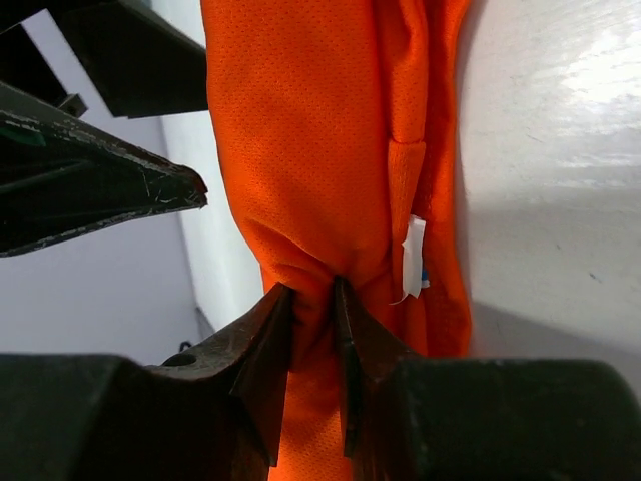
I want to know how far point (415, 81) is from the camera. Report lengths in meters. That's 0.108 m.
How far does point (97, 165) lie from the point of view of this shot (meters)? Looks like 0.126 m.
Is the separation between the white neck label @ (413, 258) and the camera under 0.28 m? yes
Given point (375, 348) and point (334, 437), return the one closer to the camera. Going with point (375, 348).
